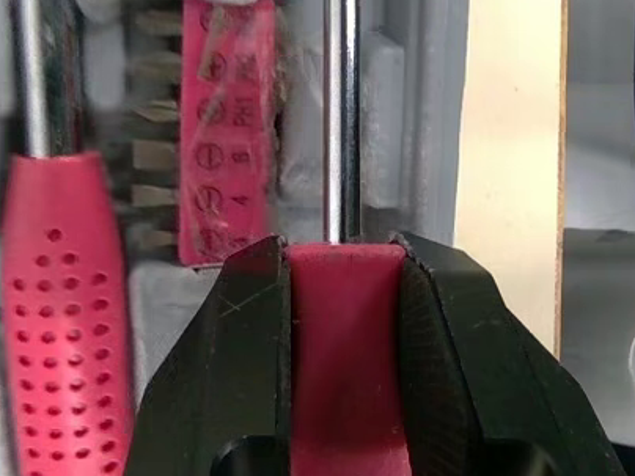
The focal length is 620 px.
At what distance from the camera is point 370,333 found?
8.6cm

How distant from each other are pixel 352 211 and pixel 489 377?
46mm

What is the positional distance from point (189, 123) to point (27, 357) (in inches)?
2.04

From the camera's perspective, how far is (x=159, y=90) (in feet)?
0.36

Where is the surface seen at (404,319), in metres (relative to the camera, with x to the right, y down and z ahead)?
(0.012, 0.011, 0.085)

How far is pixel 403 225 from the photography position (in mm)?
120

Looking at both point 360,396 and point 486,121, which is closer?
point 360,396

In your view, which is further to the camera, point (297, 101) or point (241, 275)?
point (297, 101)

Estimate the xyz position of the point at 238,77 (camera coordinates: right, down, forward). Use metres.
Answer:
(-0.014, -0.028, 0.108)

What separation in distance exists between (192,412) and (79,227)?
57mm

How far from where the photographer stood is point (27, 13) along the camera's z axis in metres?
0.10

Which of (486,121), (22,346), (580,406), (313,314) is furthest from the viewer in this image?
(486,121)

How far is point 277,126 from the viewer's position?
0.11 m

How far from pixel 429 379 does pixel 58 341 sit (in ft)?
0.23

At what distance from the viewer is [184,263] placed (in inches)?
4.47

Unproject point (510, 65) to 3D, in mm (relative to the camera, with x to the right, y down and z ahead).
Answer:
(42, -38, 137)

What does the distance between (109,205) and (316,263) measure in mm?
47

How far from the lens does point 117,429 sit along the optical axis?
0.12m

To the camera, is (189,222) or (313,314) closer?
(313,314)

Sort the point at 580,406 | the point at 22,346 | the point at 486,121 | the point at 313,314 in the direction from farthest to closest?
the point at 486,121 → the point at 22,346 → the point at 313,314 → the point at 580,406

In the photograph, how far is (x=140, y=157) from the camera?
112mm

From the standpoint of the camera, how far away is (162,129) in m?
0.11
